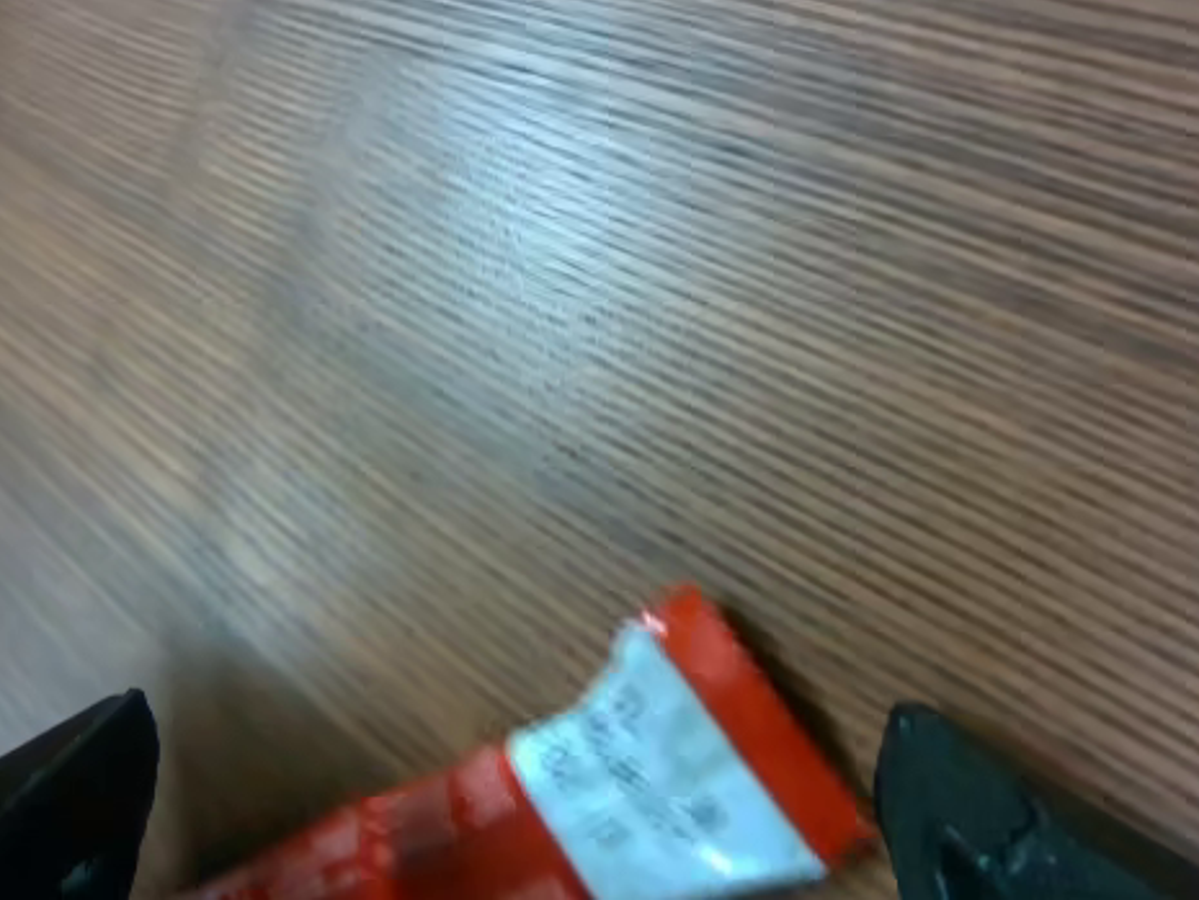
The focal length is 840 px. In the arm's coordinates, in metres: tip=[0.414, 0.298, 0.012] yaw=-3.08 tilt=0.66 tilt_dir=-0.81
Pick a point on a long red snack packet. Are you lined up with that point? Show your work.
Long red snack packet: pixel (666, 795)
Spot straight below the gripper: (577, 704)
Gap right in the picture ≈ 0.012 m
Gap up in the picture ≈ -0.010 m
Picture right, in the arm's axes = (cos(yaw), sin(yaw)) = (cos(-3.08), sin(-3.08)) = (-0.998, -0.062)
Picture up, in the arm's axes = (-sin(yaw), cos(yaw)) = (0.062, -0.998)
Move = gap right * picture right + gap up * picture up = 0.012 * (-0.998, -0.062) + (-0.010) * (0.062, -0.998) = (-0.013, 0.009) m
Target = tip + move = (0.414, 0.298) + (-0.013, 0.009) = (0.401, 0.307) m
Distance to move = sqrt((-0.013)^2 + 0.009^2) = 0.016 m
Lined up (within 0.02 m)? 0.016 < 0.02, so yes
